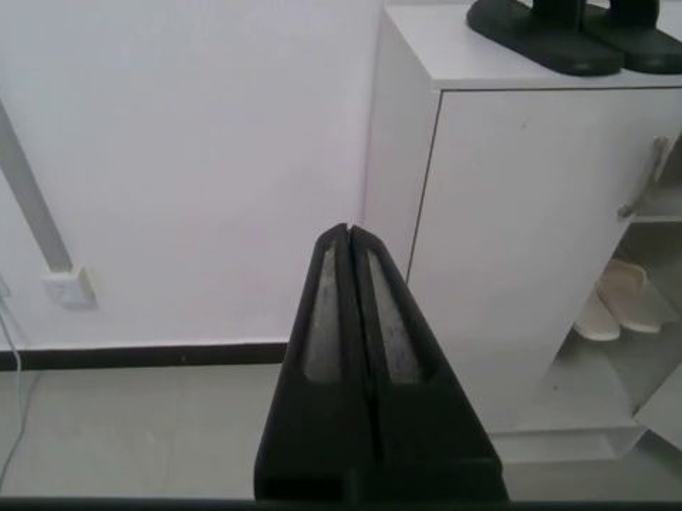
Query: So how far away from us is pixel (451, 284) in this picture? (in inches) Format: JSON
Result: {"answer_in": 24.7}
Query: Given pixel (3, 229) and pixel (614, 437), return the one closer to the camera. Format: JSON
Result: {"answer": "pixel (3, 229)"}
Query: Find the distance between pixel (50, 479) and pixel (3, 229). (in inches) Format: JSON
Result: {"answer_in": 21.0}
Query: Not the pixel distance, the real one: how far is pixel (614, 437) from pixel (671, 358)? (in inches) Format: JSON
Result: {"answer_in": 11.9}
Query: Which is more close to camera, pixel (144, 345) or pixel (664, 371)? Format: JSON
Result: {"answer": "pixel (664, 371)"}
